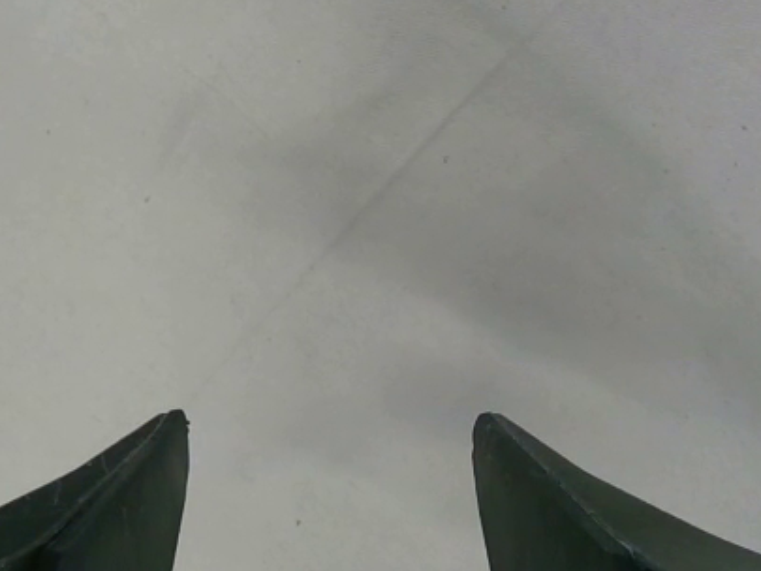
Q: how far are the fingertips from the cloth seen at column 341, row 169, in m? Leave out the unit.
0.076
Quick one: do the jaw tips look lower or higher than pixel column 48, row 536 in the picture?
higher
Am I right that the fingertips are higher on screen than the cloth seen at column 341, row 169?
no
